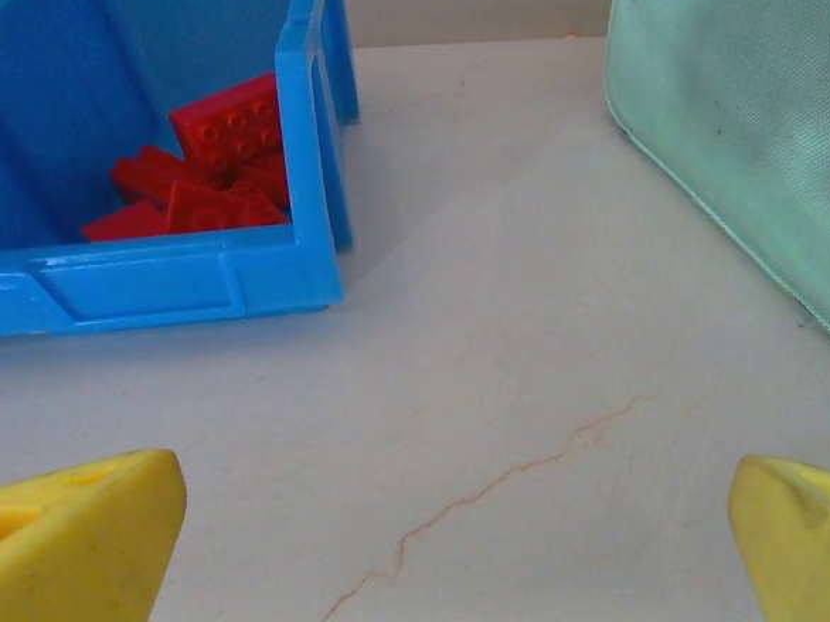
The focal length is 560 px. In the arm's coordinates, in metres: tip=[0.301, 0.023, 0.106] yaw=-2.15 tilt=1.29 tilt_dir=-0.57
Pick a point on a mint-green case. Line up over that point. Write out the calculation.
Mint-green case: pixel (765, 126)
Spot straight below the gripper: below the image
Error right in the image ≈ 0.134 m
Error up in the image ≈ 0.176 m
Image right, in the arm's axes = (cos(yaw), sin(yaw)) = (cos(-2.15), sin(-2.15)) = (-0.547, -0.837)
Image up, in the arm's axes = (-sin(yaw), cos(yaw)) = (0.837, -0.547)
Move = error right × image right + error up × image up = 0.134 × (-0.547, -0.837) + 0.176 × (0.837, -0.547) = (0.074, -0.208) m
New position = tip + move = (0.301, 0.023) + (0.074, -0.208) = (0.375, -0.185) m
Distance to move = √(0.074² + (-0.208)²) = 0.221 m
Lined up to begin with (within 0.02 m)? 0.221 ≥ 0.02, so no
